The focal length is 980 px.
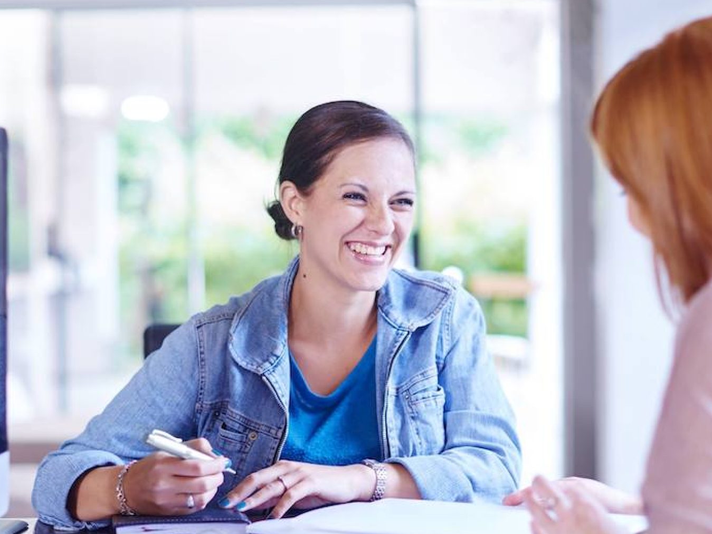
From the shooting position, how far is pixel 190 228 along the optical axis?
5.08m

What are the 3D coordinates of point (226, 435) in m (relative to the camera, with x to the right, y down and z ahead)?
(-0.20, 0.26, 1.51)

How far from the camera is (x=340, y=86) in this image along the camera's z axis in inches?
189

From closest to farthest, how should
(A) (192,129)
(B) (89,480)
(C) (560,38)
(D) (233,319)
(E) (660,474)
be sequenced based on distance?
(E) (660,474) < (B) (89,480) < (D) (233,319) < (C) (560,38) < (A) (192,129)

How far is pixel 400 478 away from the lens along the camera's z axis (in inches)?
55.0

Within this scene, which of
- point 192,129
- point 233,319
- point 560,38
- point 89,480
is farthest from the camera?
point 192,129

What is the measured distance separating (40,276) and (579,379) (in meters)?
2.99

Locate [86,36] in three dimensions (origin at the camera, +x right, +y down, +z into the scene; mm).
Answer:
(-1321, -1132, 4853)

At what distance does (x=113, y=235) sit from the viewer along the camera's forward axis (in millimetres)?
5350

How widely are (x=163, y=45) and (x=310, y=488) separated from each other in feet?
12.7

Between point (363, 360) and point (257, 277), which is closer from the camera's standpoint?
point (363, 360)

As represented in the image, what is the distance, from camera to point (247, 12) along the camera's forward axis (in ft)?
14.9

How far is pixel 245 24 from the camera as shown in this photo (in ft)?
15.6

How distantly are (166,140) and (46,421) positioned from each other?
1533mm

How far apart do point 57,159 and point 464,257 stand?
7.57 feet

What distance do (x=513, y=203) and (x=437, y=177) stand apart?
2.09ft

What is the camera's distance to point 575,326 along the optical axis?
13.8ft

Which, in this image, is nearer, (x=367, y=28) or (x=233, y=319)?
(x=233, y=319)

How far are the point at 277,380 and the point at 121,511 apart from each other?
1.08ft

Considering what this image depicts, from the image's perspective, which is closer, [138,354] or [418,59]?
[418,59]

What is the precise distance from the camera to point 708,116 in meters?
0.79

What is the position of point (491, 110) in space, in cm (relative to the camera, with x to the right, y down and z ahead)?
(71, -82, 509)

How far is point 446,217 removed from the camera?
526cm
